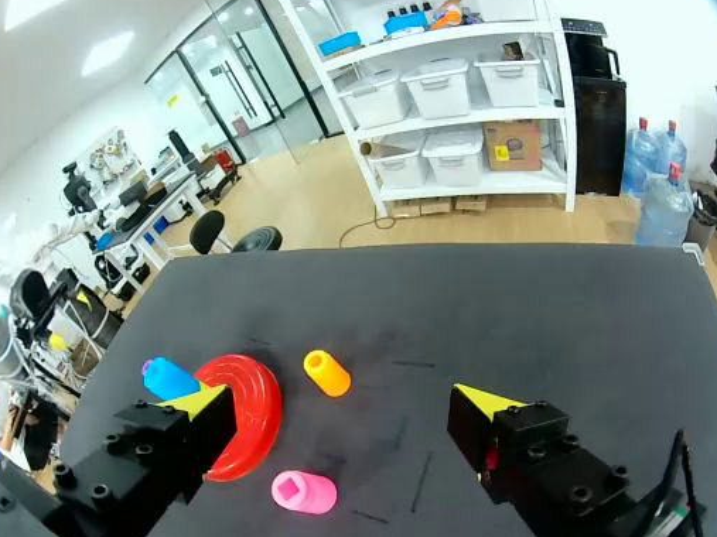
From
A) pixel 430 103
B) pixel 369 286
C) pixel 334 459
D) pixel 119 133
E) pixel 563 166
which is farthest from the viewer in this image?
pixel 119 133

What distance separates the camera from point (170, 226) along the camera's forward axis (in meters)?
3.59

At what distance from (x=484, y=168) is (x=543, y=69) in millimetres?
685

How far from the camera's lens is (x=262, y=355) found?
38.1 centimetres

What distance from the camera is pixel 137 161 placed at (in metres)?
3.60

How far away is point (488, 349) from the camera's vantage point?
0.27 m

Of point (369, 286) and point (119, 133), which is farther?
point (119, 133)

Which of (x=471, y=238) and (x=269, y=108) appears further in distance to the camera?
(x=269, y=108)

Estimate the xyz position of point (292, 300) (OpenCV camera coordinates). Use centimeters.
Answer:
(-9.9, 4.7, 43.7)

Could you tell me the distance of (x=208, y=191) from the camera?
11.447ft

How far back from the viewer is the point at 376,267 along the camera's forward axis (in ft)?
1.37

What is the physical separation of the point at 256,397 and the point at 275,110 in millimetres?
4205

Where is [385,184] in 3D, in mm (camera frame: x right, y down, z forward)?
(154, -483, 1663)

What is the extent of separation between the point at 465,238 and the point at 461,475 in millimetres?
1394

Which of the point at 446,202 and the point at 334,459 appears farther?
the point at 446,202

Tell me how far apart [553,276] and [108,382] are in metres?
0.88

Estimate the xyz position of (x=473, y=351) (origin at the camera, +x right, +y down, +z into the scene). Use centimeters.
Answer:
(11.6, 8.2, 27.8)

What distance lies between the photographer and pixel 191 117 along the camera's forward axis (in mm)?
3892

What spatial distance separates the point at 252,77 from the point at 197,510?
14.490ft

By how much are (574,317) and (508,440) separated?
269mm

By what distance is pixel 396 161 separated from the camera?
4.867ft

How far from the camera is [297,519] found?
20.6 centimetres

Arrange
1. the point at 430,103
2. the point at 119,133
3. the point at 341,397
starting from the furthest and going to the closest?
the point at 119,133 > the point at 430,103 > the point at 341,397
